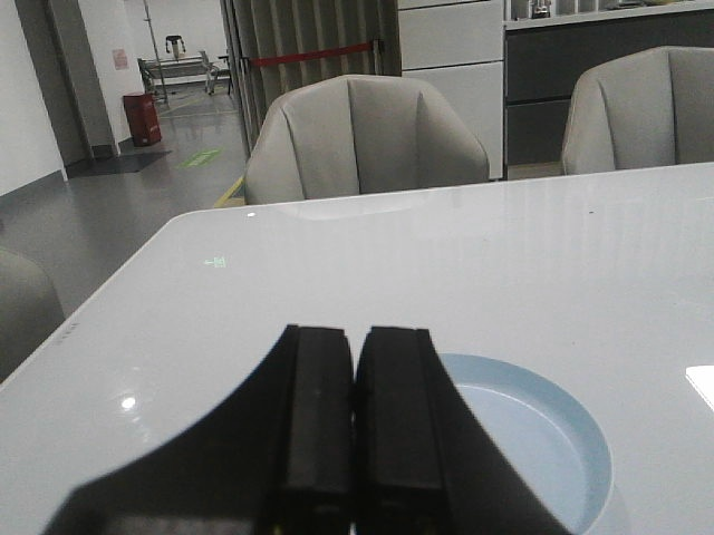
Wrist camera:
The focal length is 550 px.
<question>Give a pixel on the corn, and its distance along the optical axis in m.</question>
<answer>I can't see the corn here.</answer>
